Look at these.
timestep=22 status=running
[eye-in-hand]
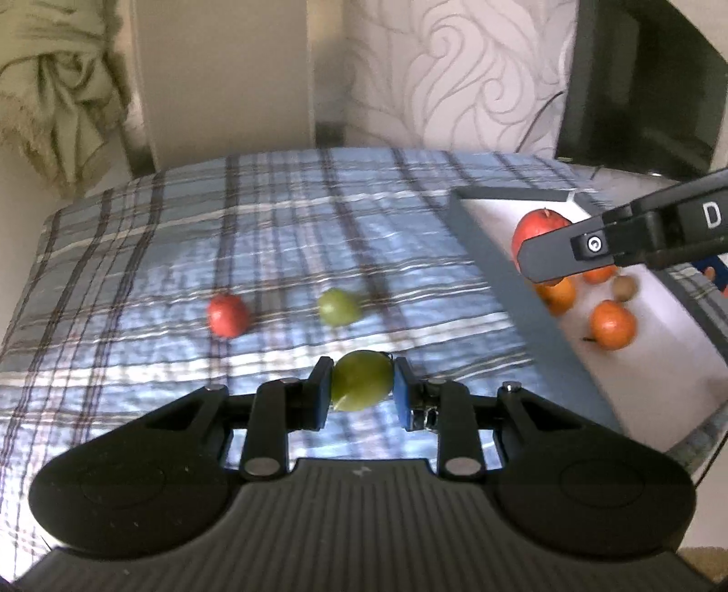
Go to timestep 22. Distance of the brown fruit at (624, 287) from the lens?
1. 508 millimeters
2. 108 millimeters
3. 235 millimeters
3.
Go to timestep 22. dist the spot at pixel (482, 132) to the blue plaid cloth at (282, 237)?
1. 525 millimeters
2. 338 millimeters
1.
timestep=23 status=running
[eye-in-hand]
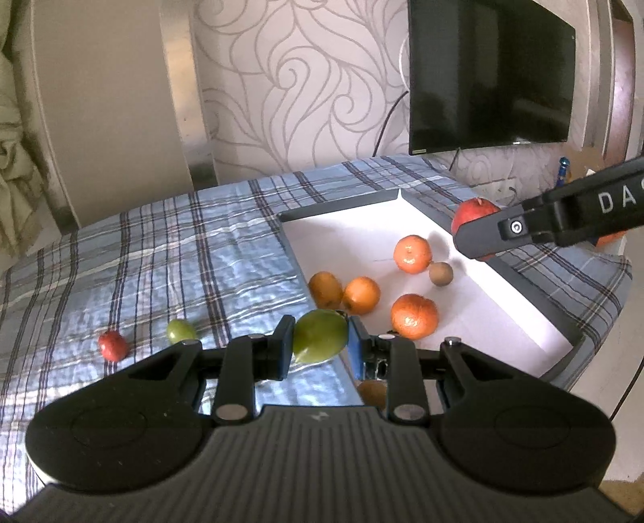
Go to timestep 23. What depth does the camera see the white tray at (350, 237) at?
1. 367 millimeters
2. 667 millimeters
1.
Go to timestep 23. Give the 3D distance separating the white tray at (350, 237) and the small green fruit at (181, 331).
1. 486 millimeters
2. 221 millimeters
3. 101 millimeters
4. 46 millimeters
2.
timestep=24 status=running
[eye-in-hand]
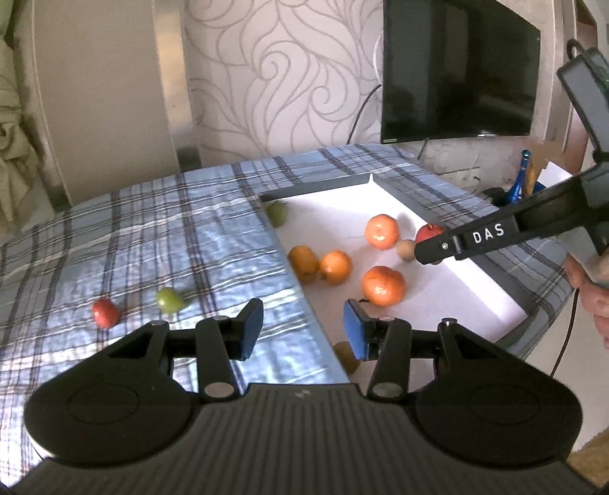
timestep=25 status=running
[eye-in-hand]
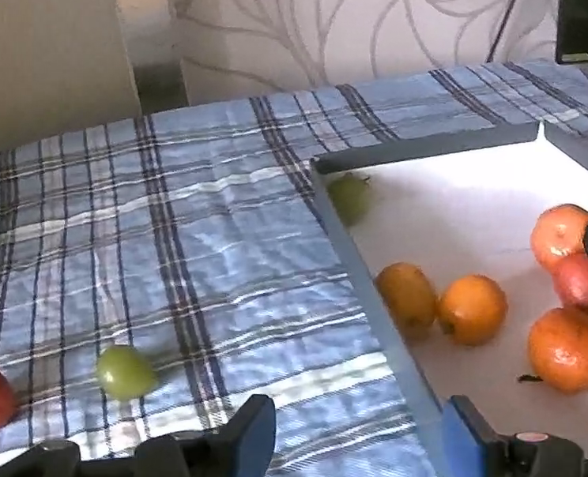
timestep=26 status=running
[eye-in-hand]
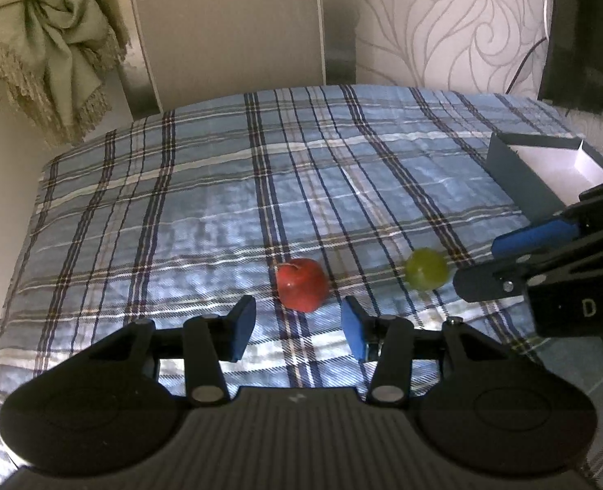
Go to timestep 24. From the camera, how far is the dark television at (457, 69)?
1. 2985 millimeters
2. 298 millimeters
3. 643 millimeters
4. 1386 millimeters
3.
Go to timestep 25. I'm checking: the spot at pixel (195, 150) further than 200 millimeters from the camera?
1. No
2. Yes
2.
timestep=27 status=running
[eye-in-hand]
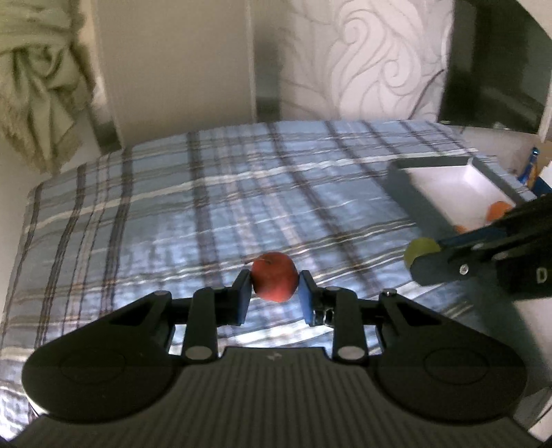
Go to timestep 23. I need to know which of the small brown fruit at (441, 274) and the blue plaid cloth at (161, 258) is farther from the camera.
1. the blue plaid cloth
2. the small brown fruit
1.
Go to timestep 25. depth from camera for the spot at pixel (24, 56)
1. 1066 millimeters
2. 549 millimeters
2.
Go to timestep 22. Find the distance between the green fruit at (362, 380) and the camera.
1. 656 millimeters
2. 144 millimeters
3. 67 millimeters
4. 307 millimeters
2.
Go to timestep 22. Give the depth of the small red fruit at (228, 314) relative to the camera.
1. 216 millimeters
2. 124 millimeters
1.
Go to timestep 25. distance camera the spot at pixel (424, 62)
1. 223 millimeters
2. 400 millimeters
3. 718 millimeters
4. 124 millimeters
3.
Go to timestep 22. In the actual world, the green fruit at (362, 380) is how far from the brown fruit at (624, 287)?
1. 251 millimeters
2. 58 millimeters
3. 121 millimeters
1.
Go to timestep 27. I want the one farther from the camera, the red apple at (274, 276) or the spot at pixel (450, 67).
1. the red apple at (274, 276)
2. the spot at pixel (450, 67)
2.
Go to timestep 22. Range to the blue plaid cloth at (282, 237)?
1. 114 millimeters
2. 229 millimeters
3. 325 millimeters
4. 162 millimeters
3.
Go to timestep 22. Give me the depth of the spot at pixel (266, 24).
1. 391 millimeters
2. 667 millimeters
1.
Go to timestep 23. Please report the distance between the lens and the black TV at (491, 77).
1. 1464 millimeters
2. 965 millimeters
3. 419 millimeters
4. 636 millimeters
4.
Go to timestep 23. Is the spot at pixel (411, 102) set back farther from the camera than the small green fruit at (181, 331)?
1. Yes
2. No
1.
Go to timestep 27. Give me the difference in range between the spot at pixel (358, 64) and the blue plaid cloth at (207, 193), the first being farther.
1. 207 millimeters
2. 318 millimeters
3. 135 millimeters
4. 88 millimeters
1.
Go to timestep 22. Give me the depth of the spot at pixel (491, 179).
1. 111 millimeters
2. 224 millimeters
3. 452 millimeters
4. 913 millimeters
3.
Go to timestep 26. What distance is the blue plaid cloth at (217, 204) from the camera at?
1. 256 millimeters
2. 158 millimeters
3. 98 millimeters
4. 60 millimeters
1.
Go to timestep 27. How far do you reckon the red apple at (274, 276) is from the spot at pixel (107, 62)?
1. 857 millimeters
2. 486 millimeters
2.
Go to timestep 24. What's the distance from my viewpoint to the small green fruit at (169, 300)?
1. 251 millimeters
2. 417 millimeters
1.
